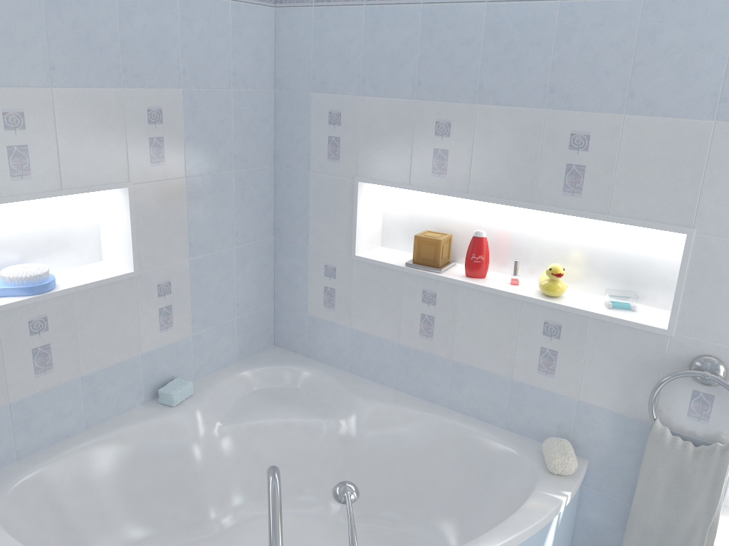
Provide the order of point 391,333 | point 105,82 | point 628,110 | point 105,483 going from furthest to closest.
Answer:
point 391,333, point 105,483, point 105,82, point 628,110

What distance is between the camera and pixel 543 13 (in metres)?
2.04

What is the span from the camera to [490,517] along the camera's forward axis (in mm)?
2343

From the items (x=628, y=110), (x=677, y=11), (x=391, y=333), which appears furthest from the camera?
(x=391, y=333)

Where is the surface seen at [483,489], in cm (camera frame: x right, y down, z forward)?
(45, 82, 240)

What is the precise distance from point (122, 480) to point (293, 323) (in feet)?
3.37

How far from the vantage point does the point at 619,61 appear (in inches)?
76.4

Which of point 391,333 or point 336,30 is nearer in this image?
point 336,30

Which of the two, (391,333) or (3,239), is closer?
(3,239)

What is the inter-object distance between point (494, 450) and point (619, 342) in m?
0.64

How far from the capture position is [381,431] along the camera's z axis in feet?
8.44

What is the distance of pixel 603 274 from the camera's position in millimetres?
2306

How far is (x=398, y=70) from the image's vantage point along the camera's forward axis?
2.39 meters

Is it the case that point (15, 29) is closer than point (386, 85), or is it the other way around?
point (15, 29)

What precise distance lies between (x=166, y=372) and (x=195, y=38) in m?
1.32

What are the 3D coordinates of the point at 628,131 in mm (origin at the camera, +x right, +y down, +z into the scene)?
(824, -441, 1972)

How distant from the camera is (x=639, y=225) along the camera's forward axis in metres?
2.01

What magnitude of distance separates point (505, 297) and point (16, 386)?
1.71m

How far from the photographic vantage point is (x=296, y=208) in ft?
9.32

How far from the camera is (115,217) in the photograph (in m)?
2.34

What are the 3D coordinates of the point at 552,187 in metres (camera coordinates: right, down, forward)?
(0.64, -0.29, 2.15)

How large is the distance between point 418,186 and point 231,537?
1536 millimetres

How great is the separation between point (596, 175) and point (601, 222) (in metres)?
0.27
